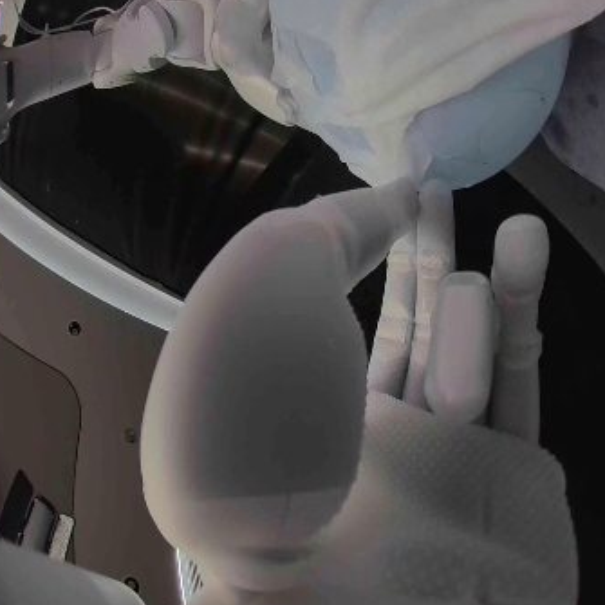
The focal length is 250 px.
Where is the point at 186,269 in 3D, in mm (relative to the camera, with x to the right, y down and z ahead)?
(-759, -157, 1526)

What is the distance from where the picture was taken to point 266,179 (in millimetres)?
1227

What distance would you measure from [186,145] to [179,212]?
31.9 cm

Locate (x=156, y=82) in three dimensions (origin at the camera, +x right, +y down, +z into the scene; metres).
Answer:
(-0.717, -0.771, 0.856)

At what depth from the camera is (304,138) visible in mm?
1099

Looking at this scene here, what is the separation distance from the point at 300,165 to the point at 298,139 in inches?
4.35

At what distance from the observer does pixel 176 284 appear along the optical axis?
1591 mm

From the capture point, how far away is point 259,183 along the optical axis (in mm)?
1237

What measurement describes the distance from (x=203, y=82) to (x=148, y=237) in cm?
80.2

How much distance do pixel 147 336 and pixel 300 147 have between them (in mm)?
1246

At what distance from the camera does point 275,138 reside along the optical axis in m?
1.099

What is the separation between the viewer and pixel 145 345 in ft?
4.411

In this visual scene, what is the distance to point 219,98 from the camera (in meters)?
0.955

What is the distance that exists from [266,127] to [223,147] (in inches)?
9.11

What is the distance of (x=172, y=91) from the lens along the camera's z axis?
89.8 cm

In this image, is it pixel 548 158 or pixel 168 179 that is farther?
pixel 168 179

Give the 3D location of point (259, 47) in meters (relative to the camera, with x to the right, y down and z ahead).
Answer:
(-0.045, -0.168, 0.163)

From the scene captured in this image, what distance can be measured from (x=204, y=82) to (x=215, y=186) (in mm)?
436

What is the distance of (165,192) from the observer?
1196 mm
